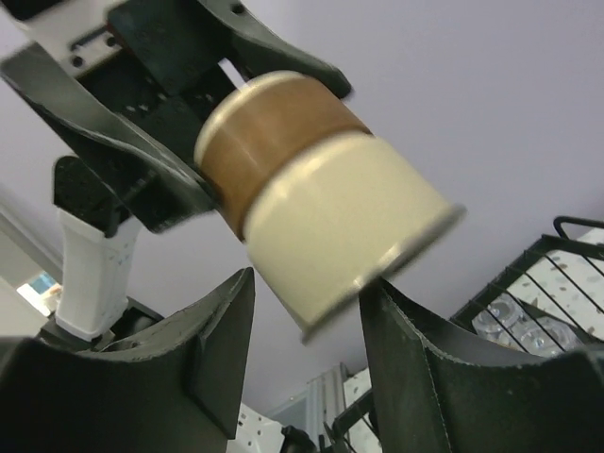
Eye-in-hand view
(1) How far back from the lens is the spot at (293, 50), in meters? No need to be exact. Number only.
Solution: 0.16
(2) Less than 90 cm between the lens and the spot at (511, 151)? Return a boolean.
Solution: true
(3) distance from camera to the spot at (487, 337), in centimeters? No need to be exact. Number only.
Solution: 48
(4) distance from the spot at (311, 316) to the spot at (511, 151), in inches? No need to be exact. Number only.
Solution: 26
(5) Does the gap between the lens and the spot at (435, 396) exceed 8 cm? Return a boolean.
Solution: false
